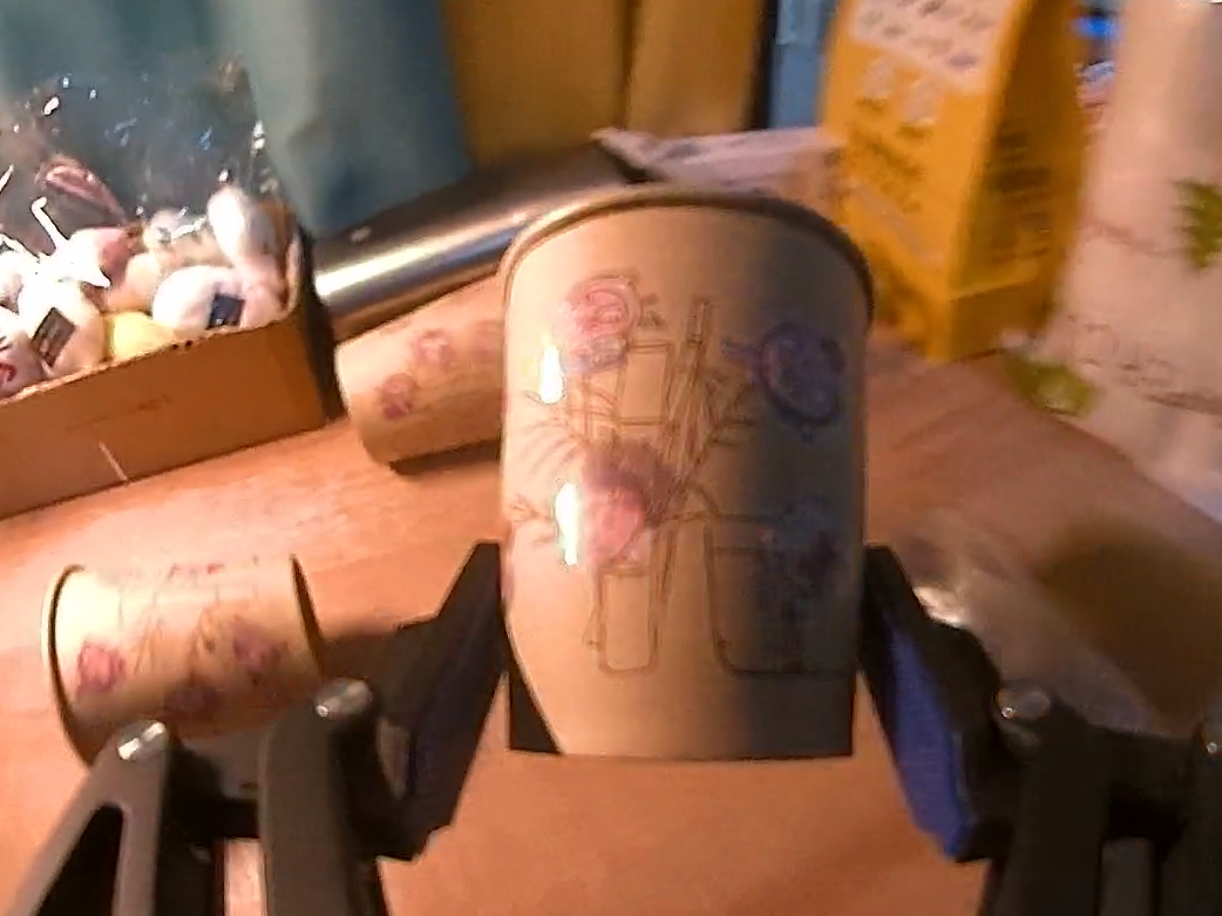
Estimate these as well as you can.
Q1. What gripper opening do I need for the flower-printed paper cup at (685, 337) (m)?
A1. about 0.05 meters

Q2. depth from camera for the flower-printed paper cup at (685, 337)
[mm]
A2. about 99 millimeters

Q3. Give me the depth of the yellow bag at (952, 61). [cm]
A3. about 29 centimeters

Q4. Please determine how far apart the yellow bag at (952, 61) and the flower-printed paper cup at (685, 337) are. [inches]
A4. about 10 inches

